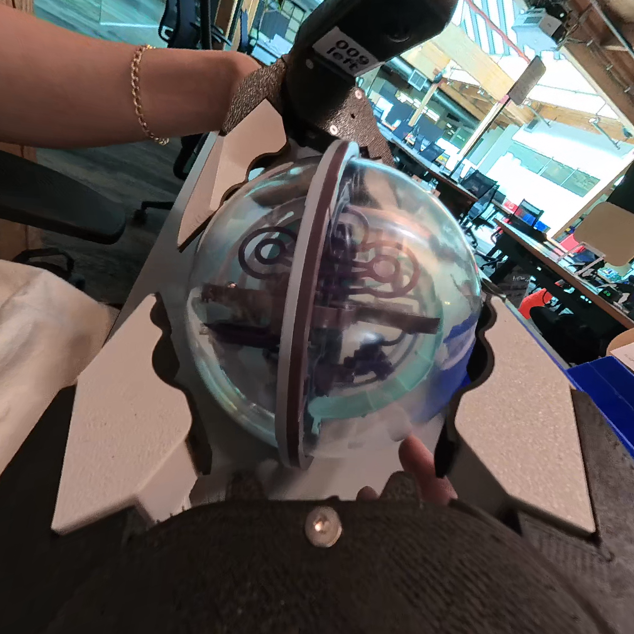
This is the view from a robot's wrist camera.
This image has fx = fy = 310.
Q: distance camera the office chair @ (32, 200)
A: Approximately 28.4 centimeters.
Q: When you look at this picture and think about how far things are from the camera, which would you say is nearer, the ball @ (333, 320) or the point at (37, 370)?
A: The ball @ (333, 320).
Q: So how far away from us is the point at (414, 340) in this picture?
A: Approximately 10.8 centimeters.
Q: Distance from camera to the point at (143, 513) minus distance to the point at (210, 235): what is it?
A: Approximately -7.4 centimeters.
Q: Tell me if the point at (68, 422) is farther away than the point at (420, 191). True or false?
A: False.
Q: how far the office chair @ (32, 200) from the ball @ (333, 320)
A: Approximately 33.8 centimeters.
